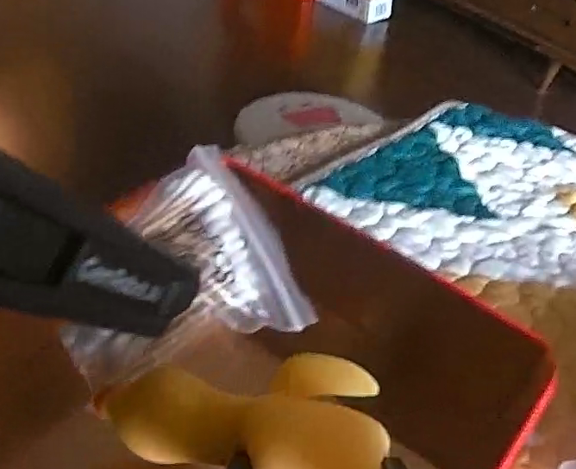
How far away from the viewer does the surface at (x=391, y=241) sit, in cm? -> ~36.9 cm
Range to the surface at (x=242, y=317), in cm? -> ~23.2 cm
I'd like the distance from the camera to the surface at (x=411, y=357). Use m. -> ~0.273 m
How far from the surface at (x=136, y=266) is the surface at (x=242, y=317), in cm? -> ~12.0 cm
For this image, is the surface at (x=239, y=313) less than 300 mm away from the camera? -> Yes
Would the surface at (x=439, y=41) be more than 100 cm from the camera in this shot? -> Yes
